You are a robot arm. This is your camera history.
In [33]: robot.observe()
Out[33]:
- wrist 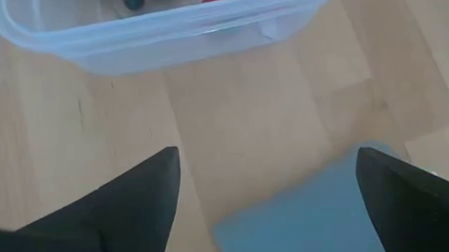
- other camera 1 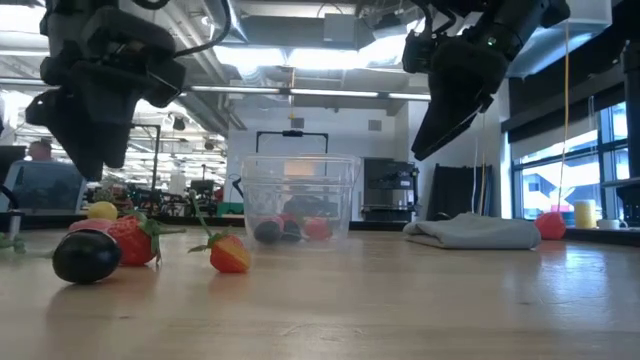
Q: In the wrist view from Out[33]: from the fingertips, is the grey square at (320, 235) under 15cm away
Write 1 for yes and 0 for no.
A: 1
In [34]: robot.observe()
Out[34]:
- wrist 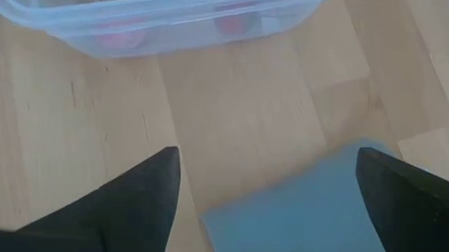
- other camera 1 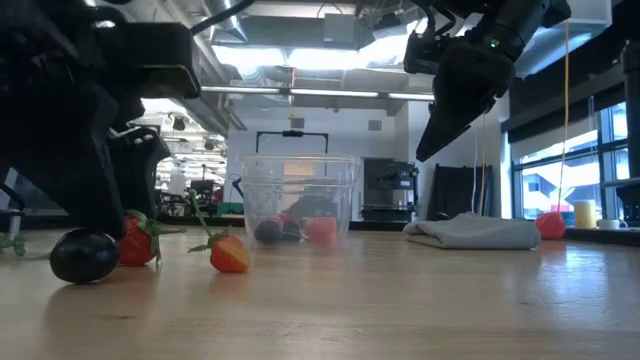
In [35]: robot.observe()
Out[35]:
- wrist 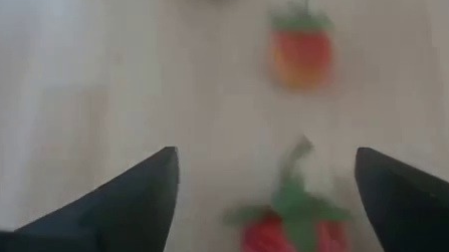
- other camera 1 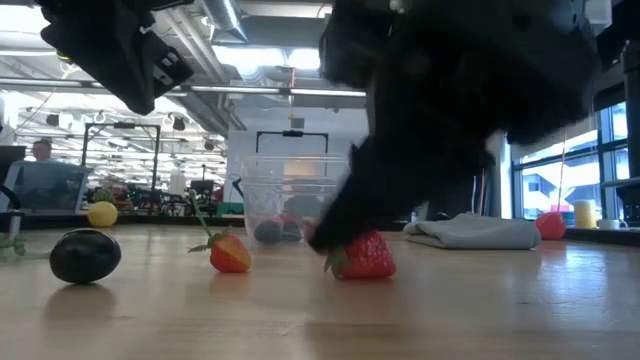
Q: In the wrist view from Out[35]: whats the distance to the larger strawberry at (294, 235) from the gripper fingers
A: Roughly 2cm
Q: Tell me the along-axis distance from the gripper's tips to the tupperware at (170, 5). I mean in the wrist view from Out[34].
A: Roughly 5cm
